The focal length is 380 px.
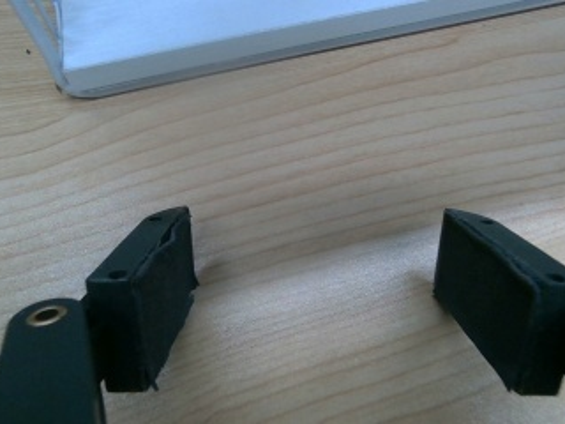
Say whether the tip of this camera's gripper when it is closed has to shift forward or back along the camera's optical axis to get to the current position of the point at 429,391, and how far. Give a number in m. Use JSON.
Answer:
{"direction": "back", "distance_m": 0.020}

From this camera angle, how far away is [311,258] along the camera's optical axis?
11.1cm

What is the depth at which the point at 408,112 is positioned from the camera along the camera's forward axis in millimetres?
139

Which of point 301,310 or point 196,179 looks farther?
point 196,179

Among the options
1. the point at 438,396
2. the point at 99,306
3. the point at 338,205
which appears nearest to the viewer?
the point at 99,306

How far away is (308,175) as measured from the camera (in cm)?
12.5

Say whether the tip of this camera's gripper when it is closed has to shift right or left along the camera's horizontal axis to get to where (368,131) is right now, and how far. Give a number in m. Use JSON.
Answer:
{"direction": "right", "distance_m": 0.022}

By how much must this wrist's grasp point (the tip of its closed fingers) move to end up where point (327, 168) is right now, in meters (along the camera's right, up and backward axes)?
(0.007, 0.022, -0.013)

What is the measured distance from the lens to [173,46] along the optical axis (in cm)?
13.2

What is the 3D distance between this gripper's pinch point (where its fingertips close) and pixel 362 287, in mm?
21

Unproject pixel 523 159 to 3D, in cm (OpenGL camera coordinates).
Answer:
(8.1, 1.7, -12.9)

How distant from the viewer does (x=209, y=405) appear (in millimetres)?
92

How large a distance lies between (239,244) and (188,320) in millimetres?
26

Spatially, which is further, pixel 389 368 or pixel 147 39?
pixel 147 39

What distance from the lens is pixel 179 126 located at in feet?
0.440

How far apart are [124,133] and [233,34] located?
52 millimetres

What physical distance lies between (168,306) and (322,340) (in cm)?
4.2

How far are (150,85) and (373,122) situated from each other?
0.083 metres

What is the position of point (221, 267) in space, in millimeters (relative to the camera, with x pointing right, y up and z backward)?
(-17, -16, -109)

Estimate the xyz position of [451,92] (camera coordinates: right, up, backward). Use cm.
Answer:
(6.3, 4.5, -14.4)

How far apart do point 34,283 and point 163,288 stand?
0.182ft

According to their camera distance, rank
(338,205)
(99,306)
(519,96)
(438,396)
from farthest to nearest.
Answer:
1. (519,96)
2. (338,205)
3. (438,396)
4. (99,306)

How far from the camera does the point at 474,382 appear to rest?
0.094m

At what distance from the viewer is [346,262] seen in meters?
0.110

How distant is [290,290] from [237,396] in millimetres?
30

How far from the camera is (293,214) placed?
0.386 feet

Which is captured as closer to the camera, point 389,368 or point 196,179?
point 389,368
